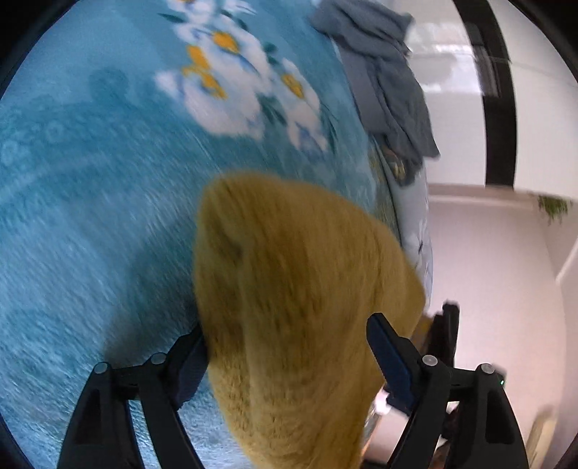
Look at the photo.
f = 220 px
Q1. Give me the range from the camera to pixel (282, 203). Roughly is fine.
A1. I'd say 10 cm.

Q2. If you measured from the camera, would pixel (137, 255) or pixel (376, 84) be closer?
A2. Pixel (137, 255) is the nearer one.

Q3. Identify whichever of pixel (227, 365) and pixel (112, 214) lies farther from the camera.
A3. Pixel (227, 365) is deeper.

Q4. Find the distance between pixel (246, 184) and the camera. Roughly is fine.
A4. 9 cm.

